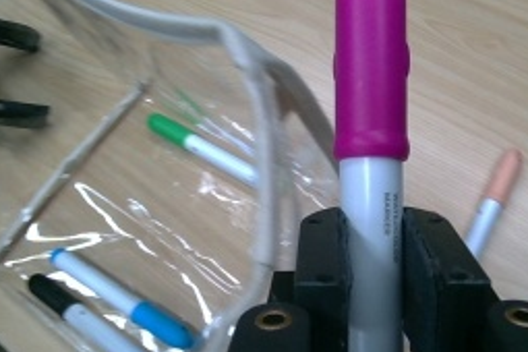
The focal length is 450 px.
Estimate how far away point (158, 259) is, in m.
0.339
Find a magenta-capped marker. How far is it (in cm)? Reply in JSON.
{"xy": [371, 63], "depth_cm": 10.0}
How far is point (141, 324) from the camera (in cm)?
30.8
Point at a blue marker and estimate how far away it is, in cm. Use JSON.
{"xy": [164, 326], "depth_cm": 30.6}
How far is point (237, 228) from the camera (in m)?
0.341
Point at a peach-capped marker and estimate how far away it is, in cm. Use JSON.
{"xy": [506, 174], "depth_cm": 32.1}
